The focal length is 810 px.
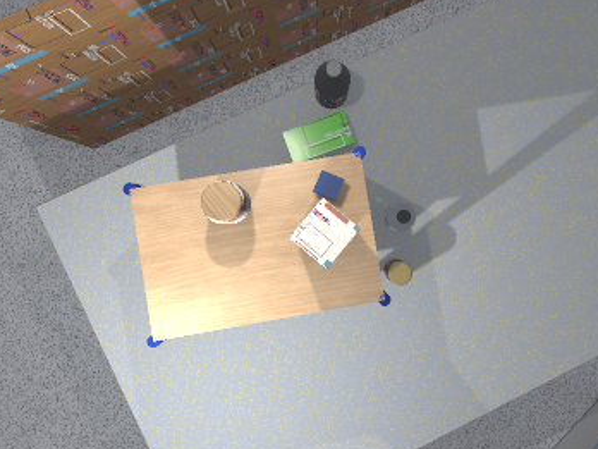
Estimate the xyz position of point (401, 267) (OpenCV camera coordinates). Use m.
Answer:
(0.220, 0.093, 1.737)

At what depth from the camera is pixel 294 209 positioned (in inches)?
52.36

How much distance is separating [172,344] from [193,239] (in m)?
0.613

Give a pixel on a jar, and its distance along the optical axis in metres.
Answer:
[225,202], 1.182 metres

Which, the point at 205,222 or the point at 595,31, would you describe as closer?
the point at 205,222

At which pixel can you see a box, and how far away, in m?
(325, 233), 1.134 m

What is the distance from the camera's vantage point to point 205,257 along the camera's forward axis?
1333mm

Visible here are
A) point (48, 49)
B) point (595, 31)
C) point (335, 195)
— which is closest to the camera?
point (335, 195)

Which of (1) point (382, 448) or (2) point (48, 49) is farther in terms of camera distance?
(1) point (382, 448)

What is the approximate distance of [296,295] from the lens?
1330 mm

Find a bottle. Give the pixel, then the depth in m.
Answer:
(332, 85), 1.648 m

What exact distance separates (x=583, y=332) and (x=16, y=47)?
1.367 meters

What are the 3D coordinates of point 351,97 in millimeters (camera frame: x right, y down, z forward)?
(121, -297, 1873)

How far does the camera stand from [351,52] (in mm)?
2761

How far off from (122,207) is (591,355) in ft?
3.743

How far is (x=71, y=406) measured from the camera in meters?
2.786

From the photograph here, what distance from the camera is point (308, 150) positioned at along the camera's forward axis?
1.792 meters

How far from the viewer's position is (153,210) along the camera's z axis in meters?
1.335

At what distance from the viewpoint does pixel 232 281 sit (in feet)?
4.372

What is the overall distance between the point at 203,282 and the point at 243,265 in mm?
68
